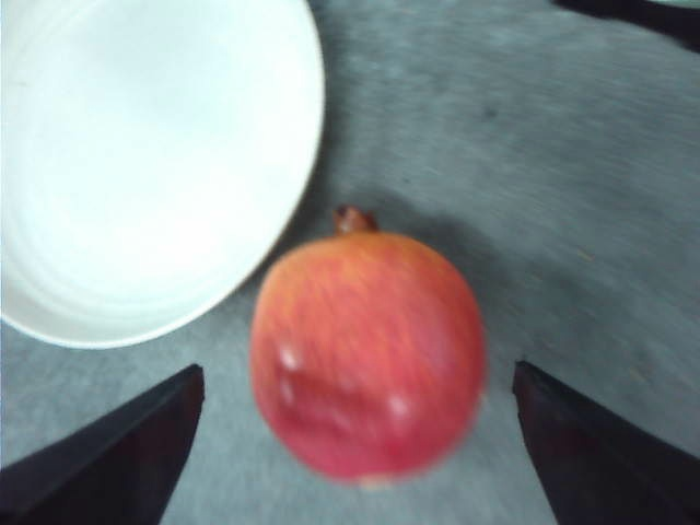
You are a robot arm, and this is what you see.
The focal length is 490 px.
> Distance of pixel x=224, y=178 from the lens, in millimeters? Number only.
228
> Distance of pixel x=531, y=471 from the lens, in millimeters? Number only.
181
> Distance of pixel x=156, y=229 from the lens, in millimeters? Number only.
234
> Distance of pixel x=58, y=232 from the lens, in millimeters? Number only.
247
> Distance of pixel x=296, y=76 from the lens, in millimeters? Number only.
223
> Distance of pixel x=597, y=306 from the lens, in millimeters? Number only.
183
